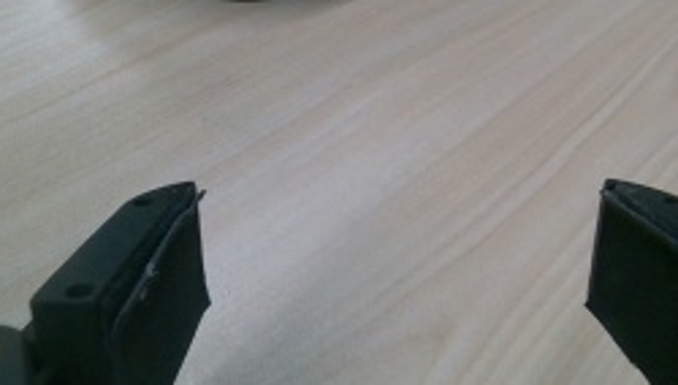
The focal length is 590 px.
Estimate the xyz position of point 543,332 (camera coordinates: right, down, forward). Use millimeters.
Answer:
(55, 38, 159)

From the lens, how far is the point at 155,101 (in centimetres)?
17.6

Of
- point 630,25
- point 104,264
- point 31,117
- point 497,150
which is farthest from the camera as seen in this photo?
point 630,25

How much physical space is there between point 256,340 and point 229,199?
0.040 m

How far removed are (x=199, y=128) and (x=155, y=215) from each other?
9.1 cm

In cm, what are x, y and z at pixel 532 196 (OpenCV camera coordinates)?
(6.0, 0.1, 18.3)

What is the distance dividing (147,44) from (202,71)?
0.065 ft

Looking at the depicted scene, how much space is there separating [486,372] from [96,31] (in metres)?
0.154

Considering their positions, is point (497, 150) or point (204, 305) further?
point (497, 150)

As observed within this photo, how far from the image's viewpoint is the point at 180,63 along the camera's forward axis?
185 mm

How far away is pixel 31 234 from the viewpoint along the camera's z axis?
0.148 meters

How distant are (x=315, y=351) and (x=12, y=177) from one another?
92mm

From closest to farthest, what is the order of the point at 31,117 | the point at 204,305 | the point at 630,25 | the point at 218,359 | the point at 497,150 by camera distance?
the point at 204,305, the point at 218,359, the point at 31,117, the point at 497,150, the point at 630,25

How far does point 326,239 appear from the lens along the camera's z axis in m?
0.162

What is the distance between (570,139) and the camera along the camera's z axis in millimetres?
198

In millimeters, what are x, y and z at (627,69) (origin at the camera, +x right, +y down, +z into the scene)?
(111, -47, 223)

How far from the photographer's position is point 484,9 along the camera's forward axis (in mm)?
225

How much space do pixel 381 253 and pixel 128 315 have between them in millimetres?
99

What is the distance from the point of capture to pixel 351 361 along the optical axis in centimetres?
14.6

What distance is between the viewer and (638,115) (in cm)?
21.1

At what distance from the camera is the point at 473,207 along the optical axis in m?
0.176

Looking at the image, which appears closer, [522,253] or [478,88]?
[522,253]
